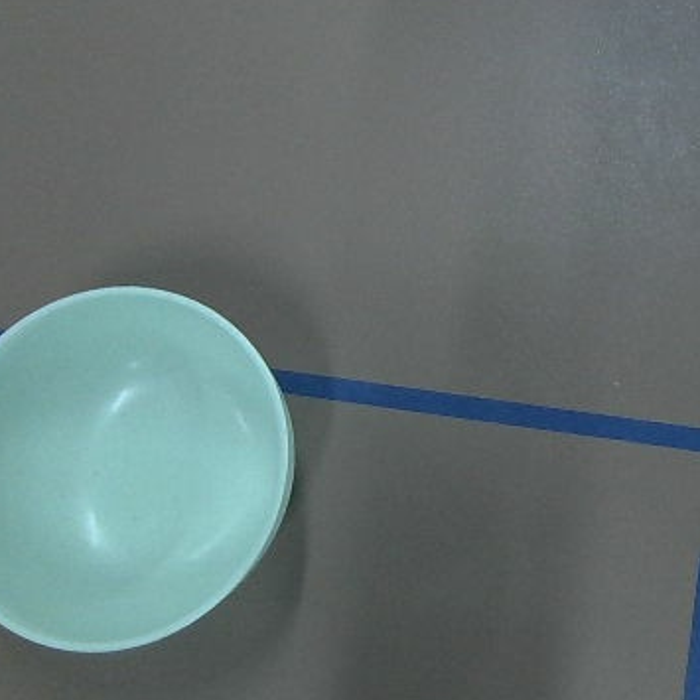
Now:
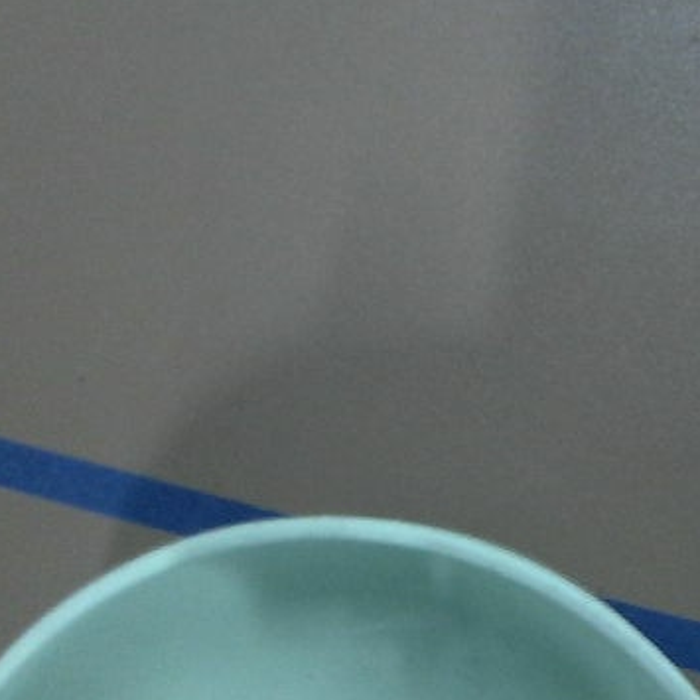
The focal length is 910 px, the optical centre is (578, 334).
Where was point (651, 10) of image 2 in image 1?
[270, 112]
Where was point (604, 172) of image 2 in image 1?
[252, 182]
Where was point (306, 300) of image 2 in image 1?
[119, 251]
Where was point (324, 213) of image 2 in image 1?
[126, 212]
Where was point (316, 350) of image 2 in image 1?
[123, 272]
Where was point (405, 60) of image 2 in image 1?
[161, 143]
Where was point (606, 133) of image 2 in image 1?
[252, 165]
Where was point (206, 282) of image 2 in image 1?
[72, 248]
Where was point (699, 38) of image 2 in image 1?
[292, 121]
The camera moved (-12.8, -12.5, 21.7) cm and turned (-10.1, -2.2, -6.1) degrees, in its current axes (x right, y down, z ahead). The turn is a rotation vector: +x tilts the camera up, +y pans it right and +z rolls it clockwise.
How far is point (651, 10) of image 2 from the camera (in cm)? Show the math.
Match in image 1: (270, 112)
Lens distortion: small
Corrected for the turn = (270, 112) rotated by (10.1, 2.2, 6.1) degrees = (325, -96)
Disparity in x = 325 - 651 = -326 px
Pixels from centre = 325 - 578 = -253 px
Depth = (focal length * move right - pixels from centre * move ahead) / disparity = (910 * (-12.8) - (-253) * 21.7) / (-326) = (-11648 - (-5490.1)) / (-326) = -6157.9 / (-326) = 18.9 cm
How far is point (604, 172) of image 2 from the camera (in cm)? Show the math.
Match in image 1: (252, 182)
Lens distortion: small
Corrected for the turn = (252, 182) rotated by (10.1, 2.2, 6.1) degrees = (303, -20)
Disparity in x = 303 - 604 = -301 px
Pixels from centre = 303 - 578 = -275 px
Depth = (focal length * move right - pixels from centre * move ahead) / disparity = (910 * (-12.8) - (-275) * 21.7) / (-301) = (-11648 - (-5967.5)) / (-301) = -5680.5 / (-301) = 18.9 cm
